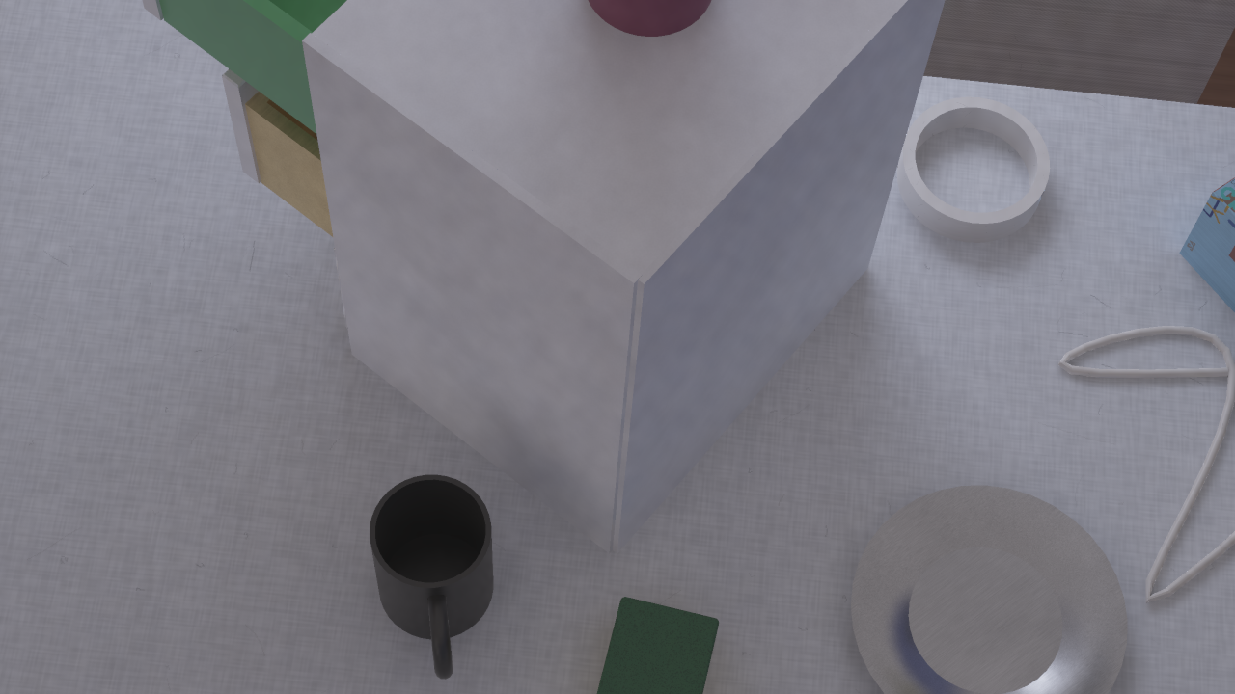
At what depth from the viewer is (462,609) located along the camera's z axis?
48.12 inches

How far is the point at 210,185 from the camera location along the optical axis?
4.521 feet

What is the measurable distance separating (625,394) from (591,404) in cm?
3.9

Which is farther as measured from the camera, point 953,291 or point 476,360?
point 953,291

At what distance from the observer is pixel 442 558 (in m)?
1.270

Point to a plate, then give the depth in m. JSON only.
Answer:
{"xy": [987, 599], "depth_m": 1.271}

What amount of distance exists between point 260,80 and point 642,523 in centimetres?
34.2

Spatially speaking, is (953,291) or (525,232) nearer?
(525,232)

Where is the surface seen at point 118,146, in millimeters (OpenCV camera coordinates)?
(-311, -125, 1388)

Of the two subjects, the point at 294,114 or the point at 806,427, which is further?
the point at 806,427

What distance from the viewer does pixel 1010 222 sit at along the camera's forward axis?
1365mm

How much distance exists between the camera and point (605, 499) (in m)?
1.216

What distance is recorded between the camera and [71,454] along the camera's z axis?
4.248ft

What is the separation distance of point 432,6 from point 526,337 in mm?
176

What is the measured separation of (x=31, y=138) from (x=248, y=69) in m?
0.307

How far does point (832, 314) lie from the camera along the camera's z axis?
1354mm

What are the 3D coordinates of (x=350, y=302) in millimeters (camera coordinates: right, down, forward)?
(-151, -25, 1261)

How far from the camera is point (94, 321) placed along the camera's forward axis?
4.375ft
